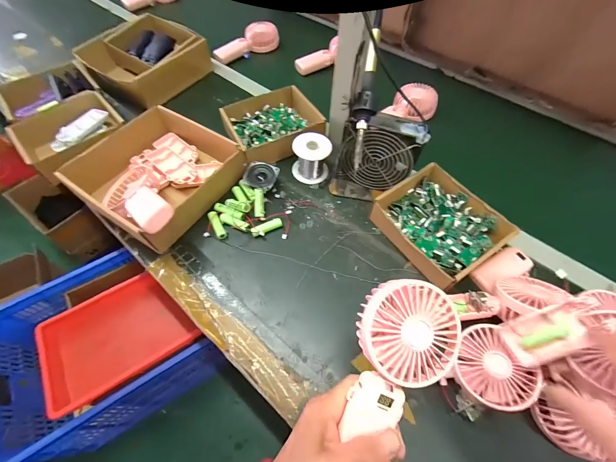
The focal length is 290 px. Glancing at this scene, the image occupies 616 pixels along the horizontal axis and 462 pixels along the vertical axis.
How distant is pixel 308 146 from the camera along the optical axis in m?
0.481

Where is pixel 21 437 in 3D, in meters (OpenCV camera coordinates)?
(-0.719, 0.518, 0.719)

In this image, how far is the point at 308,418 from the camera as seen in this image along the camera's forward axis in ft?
0.791

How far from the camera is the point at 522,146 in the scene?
72.5 cm

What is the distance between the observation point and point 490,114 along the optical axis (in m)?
0.721

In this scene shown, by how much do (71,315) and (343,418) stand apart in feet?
2.655

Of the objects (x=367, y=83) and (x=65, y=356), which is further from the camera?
(x=65, y=356)

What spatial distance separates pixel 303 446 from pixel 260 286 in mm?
222

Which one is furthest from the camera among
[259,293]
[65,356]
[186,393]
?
[186,393]

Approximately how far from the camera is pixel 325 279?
42.3 centimetres

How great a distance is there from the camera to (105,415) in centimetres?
72.7

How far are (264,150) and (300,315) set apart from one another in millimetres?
286

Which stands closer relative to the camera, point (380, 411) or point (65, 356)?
point (380, 411)

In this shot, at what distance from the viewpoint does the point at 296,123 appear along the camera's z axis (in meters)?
0.576

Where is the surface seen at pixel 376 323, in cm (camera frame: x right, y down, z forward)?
(5.8, 7.9, 24.4)

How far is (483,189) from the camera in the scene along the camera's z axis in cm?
82.2

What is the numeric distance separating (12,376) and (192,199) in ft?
2.677

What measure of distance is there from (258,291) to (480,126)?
0.714 metres

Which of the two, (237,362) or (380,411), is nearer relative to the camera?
(380,411)

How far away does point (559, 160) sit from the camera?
69.9 cm

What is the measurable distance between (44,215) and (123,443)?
84.5 centimetres

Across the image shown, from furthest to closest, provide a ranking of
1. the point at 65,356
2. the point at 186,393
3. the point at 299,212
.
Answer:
the point at 186,393, the point at 65,356, the point at 299,212

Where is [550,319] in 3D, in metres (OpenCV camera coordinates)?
(0.266, 0.097, 0.314)
